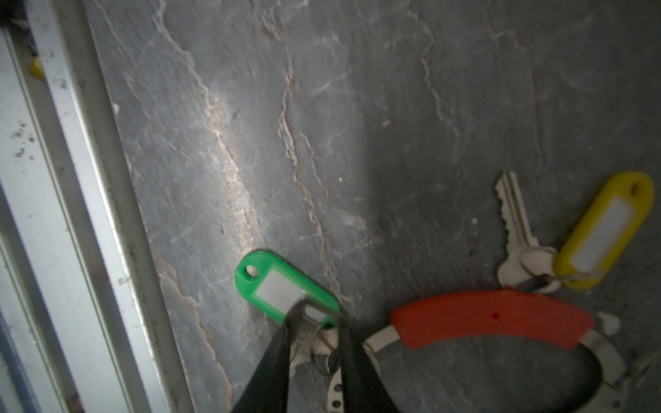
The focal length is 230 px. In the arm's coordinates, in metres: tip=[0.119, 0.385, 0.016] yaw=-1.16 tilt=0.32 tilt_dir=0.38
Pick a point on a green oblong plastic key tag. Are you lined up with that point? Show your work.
Green oblong plastic key tag: pixel (282, 285)
Spot straight below the gripper: (313, 333)
Gap right in the image: about -0.012 m
Gap up in the image: about 0.020 m
Image right, in the arm's axes = (cos(yaw), sin(yaw)) = (cos(-1.16), sin(-1.16)) = (0.399, -0.917)
Image up, in the arm's axes = (-sin(yaw), cos(yaw)) = (0.917, 0.399)
Move = gap right * image right + gap up * image up = -0.012 * (0.399, -0.917) + 0.020 * (0.917, 0.399) = (0.014, 0.019) m
New position = tip + move = (0.119, 0.385) + (0.014, 0.019) = (0.133, 0.404) m
Length of the move = sqrt(0.014^2 + 0.019^2) = 0.024 m
Lined up (within 0.02 m)? 0.024 >= 0.02, so no
